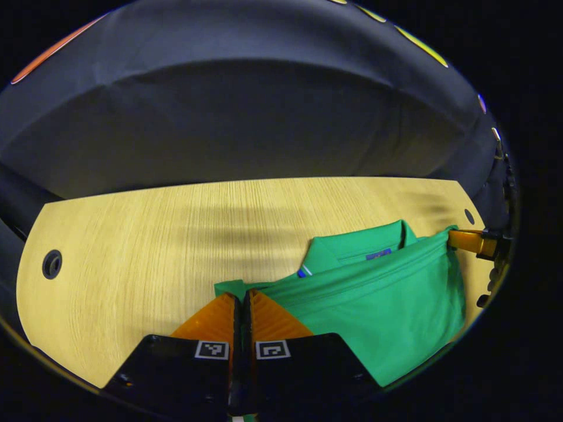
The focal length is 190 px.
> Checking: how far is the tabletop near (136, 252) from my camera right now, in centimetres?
14.7 cm
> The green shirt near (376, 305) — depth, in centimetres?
15.7 cm
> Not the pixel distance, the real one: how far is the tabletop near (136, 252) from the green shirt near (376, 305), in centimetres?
26.1 cm
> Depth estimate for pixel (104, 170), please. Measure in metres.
0.159 m
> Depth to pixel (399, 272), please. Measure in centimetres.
17.8 cm
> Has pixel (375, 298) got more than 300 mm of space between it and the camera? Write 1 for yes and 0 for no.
0
